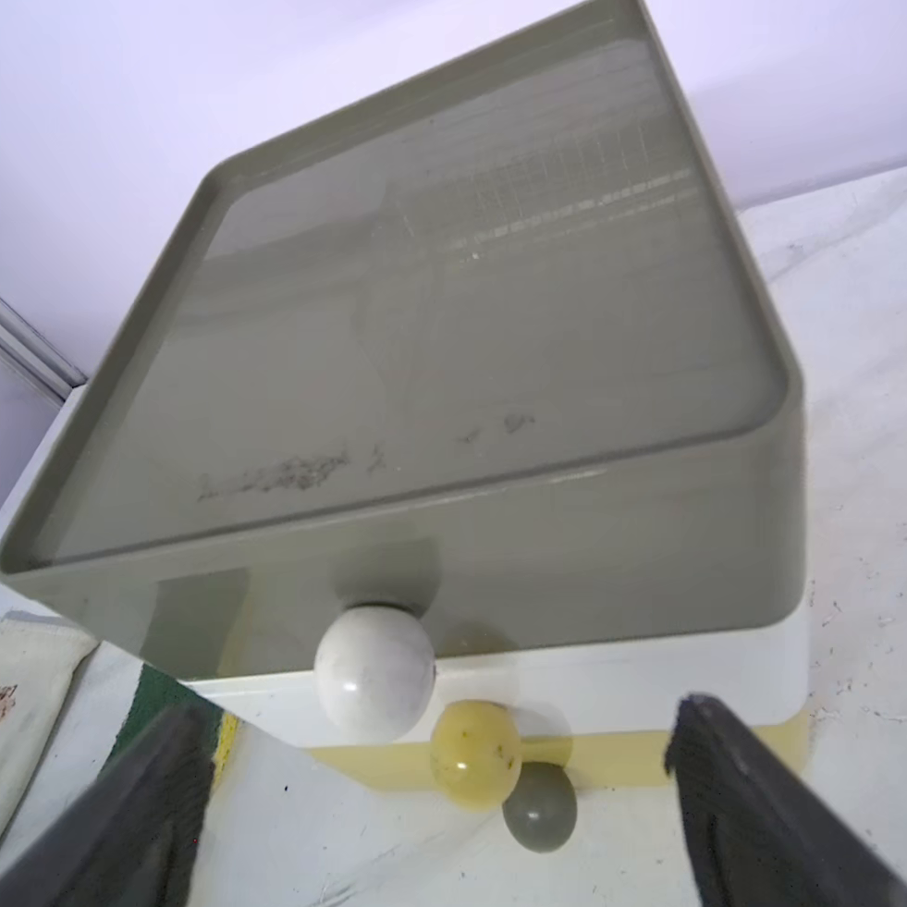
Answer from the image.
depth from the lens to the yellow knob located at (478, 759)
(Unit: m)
Around 0.182 meters.
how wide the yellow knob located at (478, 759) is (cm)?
Approximately 2.7 centimeters.
